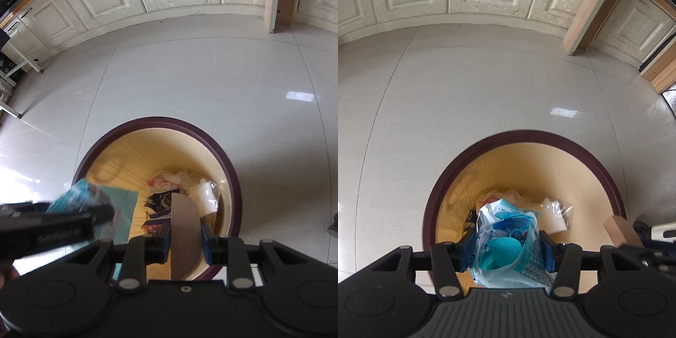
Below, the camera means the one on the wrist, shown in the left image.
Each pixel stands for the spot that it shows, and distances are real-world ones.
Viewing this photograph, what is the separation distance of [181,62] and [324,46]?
24.48 inches

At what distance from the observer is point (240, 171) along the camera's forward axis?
0.461m

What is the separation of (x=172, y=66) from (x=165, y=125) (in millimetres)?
474

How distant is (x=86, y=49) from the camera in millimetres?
835

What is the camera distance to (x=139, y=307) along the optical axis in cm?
4.5

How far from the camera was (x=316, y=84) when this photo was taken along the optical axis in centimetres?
45.9

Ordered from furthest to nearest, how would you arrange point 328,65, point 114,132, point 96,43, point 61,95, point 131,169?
point 96,43
point 61,95
point 328,65
point 131,169
point 114,132

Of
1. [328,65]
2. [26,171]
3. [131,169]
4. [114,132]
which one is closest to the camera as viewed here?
[114,132]

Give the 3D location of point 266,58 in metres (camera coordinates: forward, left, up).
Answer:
(0.533, -0.325, 0.390)

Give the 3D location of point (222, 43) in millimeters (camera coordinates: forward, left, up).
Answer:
(597, -188, 474)

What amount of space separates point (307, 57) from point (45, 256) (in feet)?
4.027

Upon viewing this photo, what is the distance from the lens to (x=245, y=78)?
20.88 inches

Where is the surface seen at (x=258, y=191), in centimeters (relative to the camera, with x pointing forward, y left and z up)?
(43.5, -21.7, -5.5)

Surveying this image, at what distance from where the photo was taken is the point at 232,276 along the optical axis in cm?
5.8

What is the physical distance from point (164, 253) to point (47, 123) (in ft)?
2.898

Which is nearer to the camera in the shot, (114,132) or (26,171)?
(114,132)

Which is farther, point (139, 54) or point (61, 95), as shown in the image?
point (61, 95)

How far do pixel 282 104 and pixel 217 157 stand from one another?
411 millimetres

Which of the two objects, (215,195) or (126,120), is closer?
(215,195)

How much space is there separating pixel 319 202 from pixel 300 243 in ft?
0.381

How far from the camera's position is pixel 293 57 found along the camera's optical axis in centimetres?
50.9

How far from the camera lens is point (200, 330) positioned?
0.117 ft

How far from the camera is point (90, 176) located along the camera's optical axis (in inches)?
11.52
